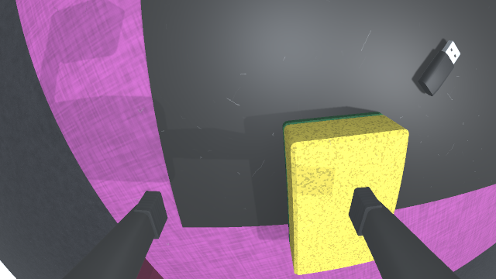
1. aim check on the sponge, tolerance 2 cm
(yes/no)
No.
2. my fingertips and the plug: how far apart? (in centimeters)
13.7
3. How far do I shift left or right to line up with the spot at pixel x=305, y=5? (in centimeters) Count right as positive.
2.5
4. How far is the spot at pixel x=346, y=122 from my fingertips? (in centimeters)
6.6
5. Vertical misalignment, gripper frame, to the spot at pixel x=305, y=5: how much and which way? (in centimeters) Use signs: + is down.
-8.7
6. In gripper-forward terms, how far away is the sponge from the tips? (in centimeters)
1.6
7. Relative to where the hand is now, is the spot at pixel x=144, y=165 left or right?
left
